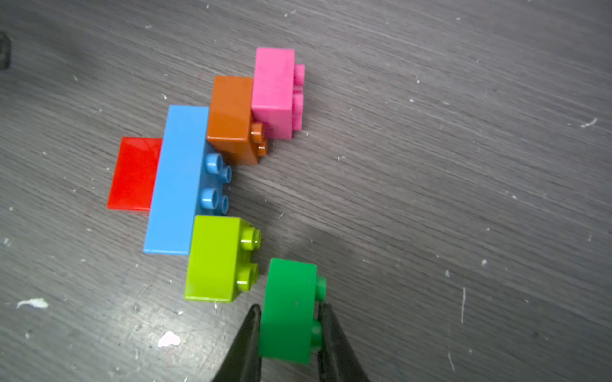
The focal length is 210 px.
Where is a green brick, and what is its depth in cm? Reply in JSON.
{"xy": [289, 287], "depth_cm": 7.9}
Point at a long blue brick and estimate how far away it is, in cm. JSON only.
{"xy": [178, 179], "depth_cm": 8.9}
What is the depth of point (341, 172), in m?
0.124
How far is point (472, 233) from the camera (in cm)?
11.7
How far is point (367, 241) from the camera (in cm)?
11.6
